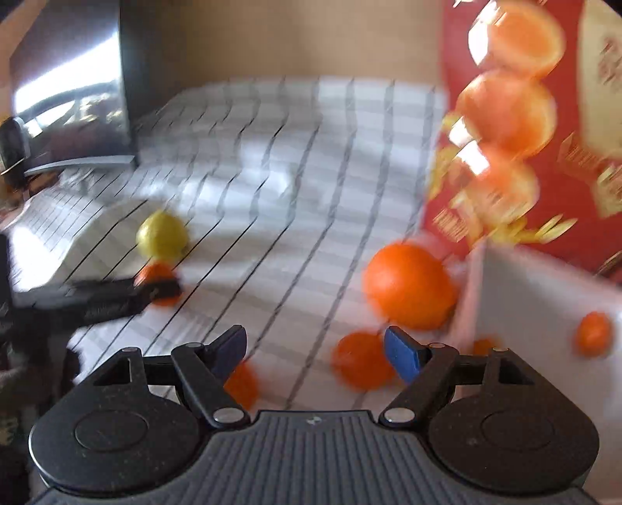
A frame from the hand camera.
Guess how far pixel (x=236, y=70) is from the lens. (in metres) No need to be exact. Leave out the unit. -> 0.33
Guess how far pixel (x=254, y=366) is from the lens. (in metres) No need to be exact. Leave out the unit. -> 0.22
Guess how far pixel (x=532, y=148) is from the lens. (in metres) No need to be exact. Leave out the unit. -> 0.17
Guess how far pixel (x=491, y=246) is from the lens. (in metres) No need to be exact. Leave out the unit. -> 0.21
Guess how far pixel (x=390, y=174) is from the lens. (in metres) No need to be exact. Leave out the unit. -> 0.33
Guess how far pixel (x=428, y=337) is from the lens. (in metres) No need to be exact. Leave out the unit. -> 0.21
